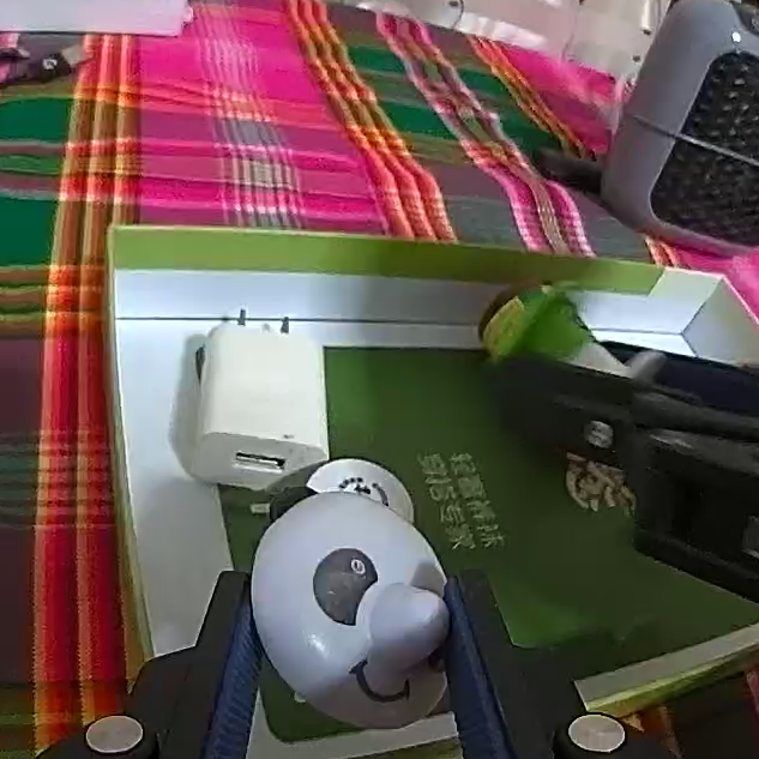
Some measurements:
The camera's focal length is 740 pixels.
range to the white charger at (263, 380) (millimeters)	185
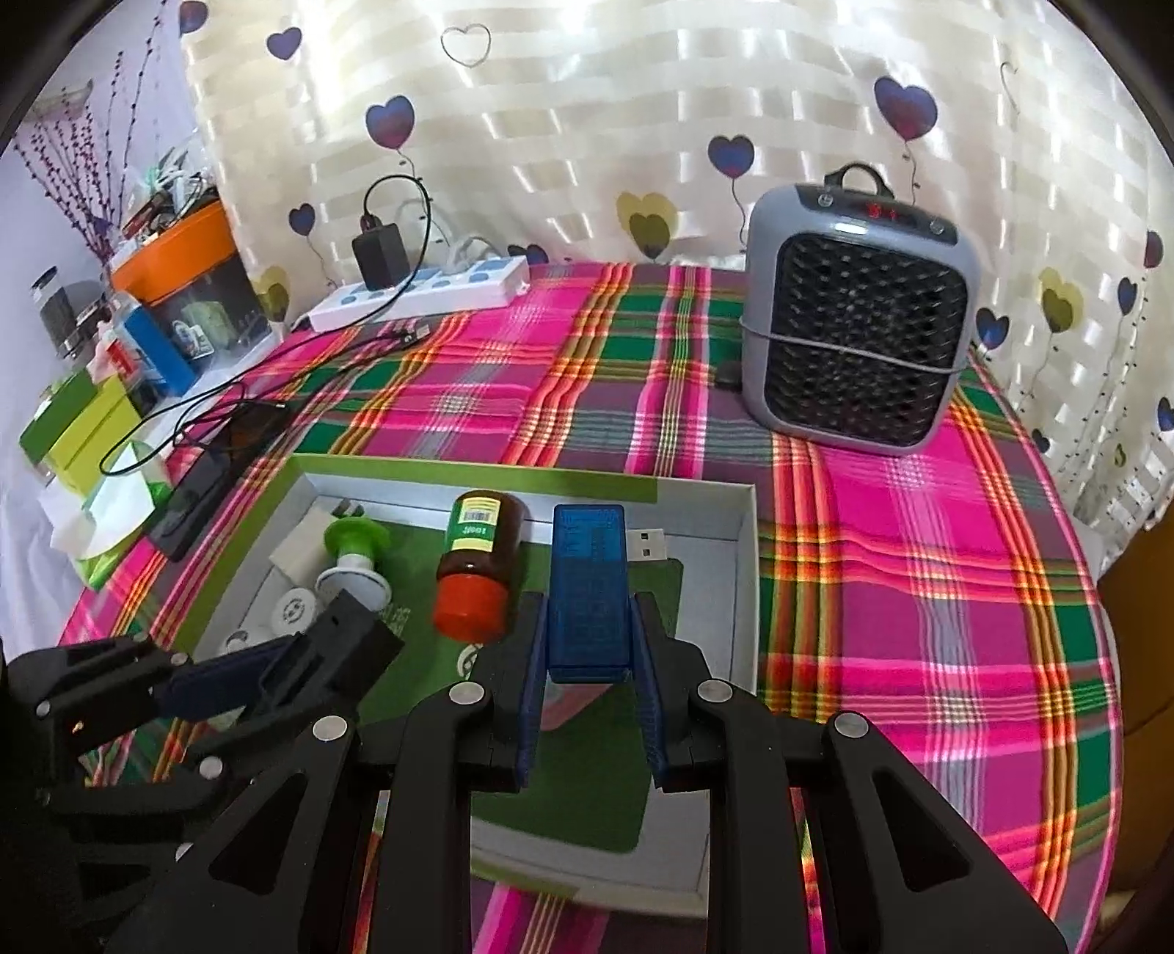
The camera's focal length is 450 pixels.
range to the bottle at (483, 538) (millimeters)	164
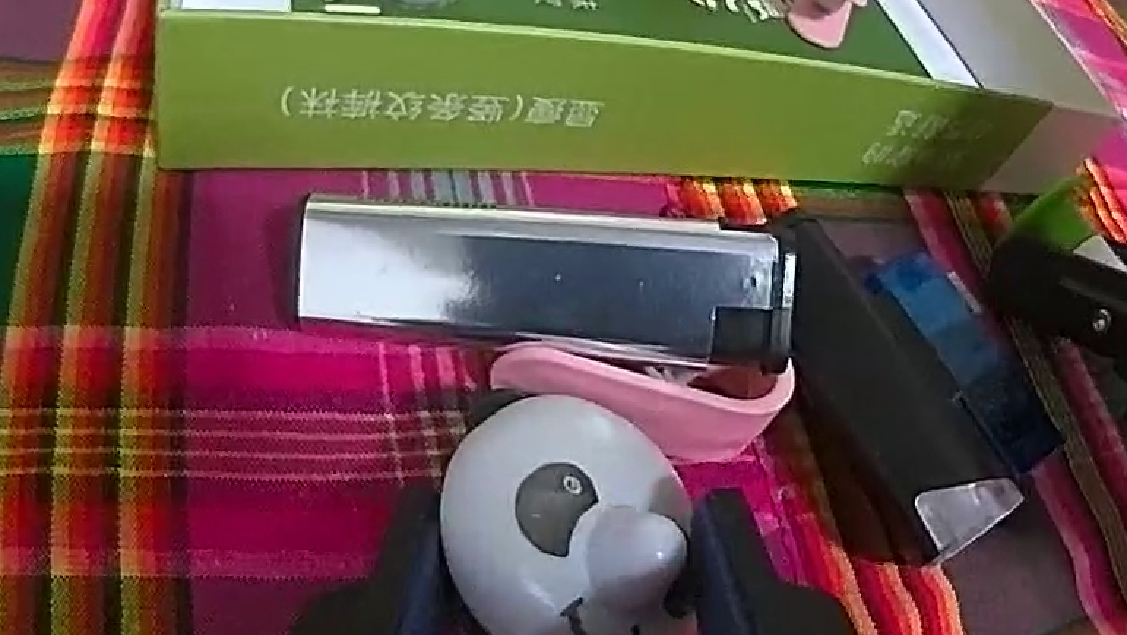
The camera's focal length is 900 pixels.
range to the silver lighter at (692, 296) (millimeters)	133
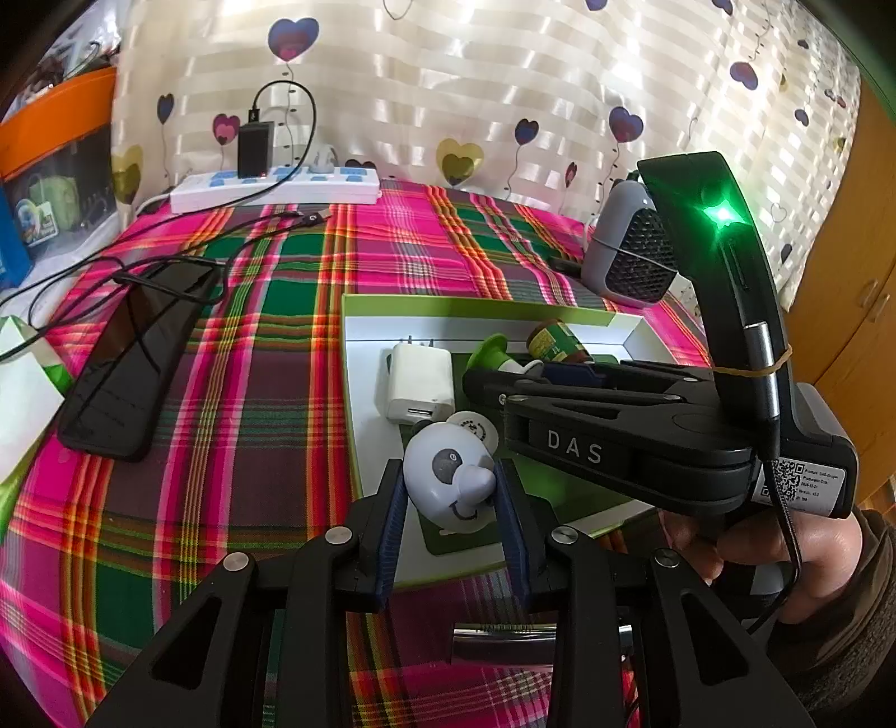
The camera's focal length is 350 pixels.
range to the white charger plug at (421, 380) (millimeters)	169
